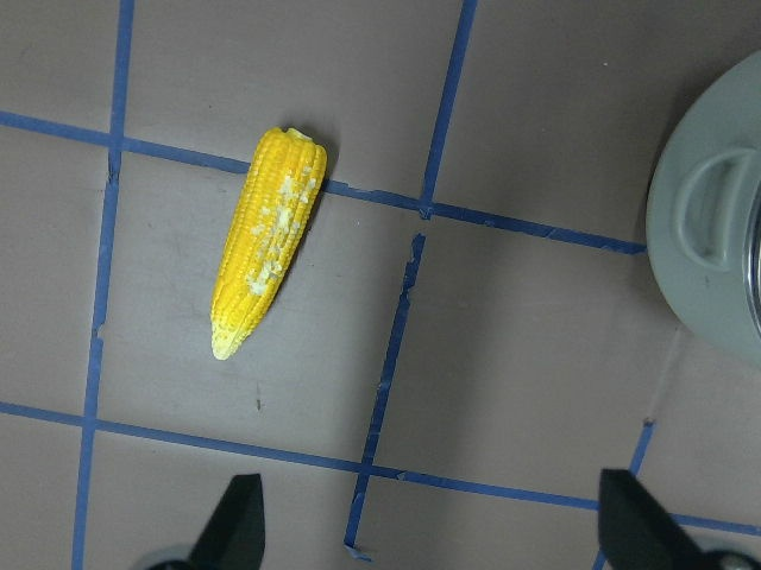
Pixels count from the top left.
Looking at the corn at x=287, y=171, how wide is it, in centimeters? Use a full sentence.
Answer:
To grasp the corn at x=287, y=171, the gripper must open about 4.7 cm.
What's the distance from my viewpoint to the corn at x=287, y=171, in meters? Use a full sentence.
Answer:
From the viewpoint of this photo, the corn at x=287, y=171 is 0.376 m away.
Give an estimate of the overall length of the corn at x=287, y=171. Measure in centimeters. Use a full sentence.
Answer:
Tip to tip, the corn at x=287, y=171 measures about 18.1 cm.
